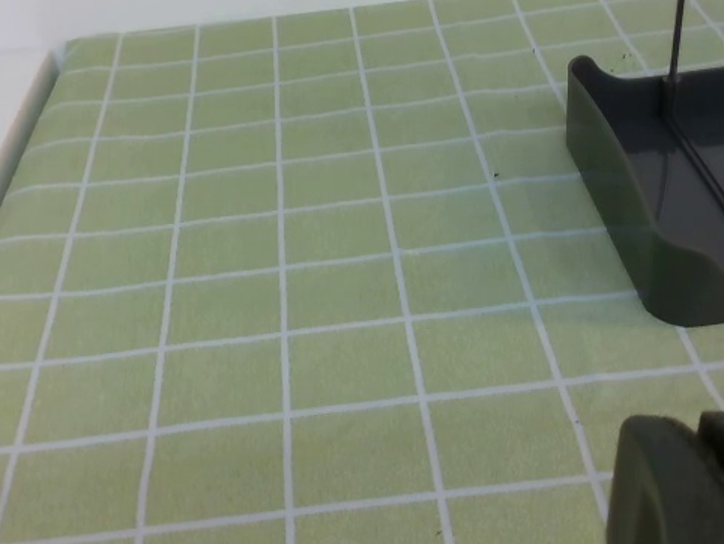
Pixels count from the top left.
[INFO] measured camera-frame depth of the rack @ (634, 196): 358 millimetres
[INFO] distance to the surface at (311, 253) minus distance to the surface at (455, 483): 98 millimetres
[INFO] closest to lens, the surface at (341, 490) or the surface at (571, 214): the surface at (341, 490)
